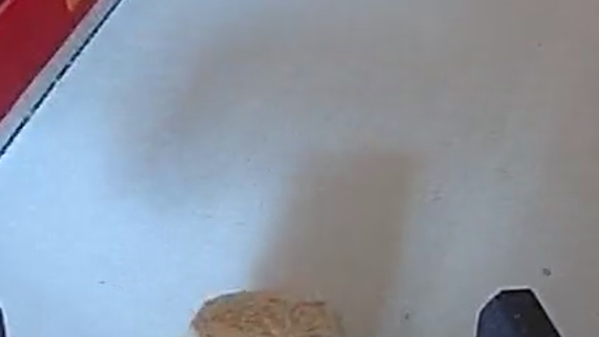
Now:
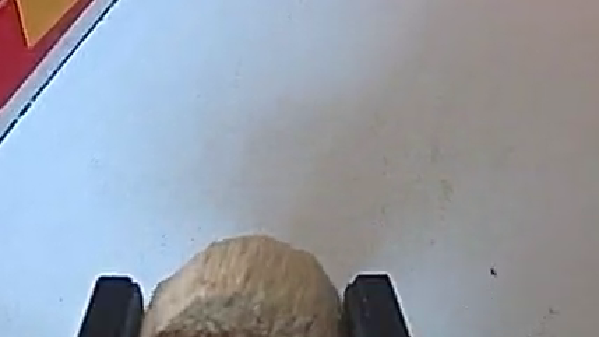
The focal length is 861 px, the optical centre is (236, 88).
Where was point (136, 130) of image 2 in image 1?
[182, 96]
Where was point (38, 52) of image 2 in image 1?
[81, 8]
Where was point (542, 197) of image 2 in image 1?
[597, 188]
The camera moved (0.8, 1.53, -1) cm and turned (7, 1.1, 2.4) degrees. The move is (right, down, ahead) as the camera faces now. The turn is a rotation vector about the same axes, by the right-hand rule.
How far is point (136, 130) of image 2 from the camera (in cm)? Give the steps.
Match in image 1: (182, 96)
Lens distortion: small
With the camera's turn undone = (182, 96) rotated by (-7, -1.1, -2.4) degrees = (167, 205)
Shift in y = 205 - 130 = 75 px
Pixels from centre = 205 - 88 = 117 px
Depth = (focal length × move down - pixels from centre × move ahead) / shift = (861 × 1.53 - 117 × (-1)) / 75 = (1317.33 - (-117)) / 75 = 1434.33 / 75 = 19.1 cm
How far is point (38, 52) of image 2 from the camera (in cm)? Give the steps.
Match in image 1: (81, 8)
Lens distortion: small
With the camera's turn undone = (81, 8) rotated by (-7, -1.1, -2.4) degrees = (63, 120)
Shift in y = 120 - 52 = 68 px
Pixels from centre = 120 - 88 = 32 px
Depth = (focal length × move down - pixels from centre × move ahead) / shift = (861 × 1.53 - 32 × (-1)) / 68 = (1317.33 - (-32)) / 68 = 1349.33 / 68 = 19.8 cm
